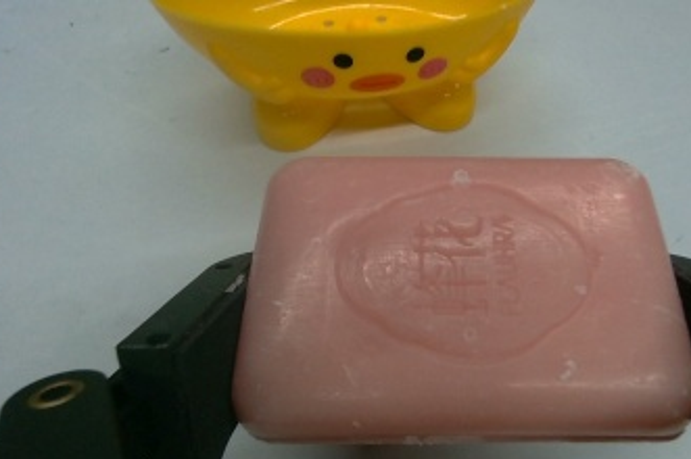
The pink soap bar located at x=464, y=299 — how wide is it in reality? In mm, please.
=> Something like 48 millimetres.
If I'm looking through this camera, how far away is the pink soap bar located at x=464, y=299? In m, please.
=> The pink soap bar located at x=464, y=299 sits about 0.073 metres away.
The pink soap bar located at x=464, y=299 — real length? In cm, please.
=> Maybe 7.2 centimetres.
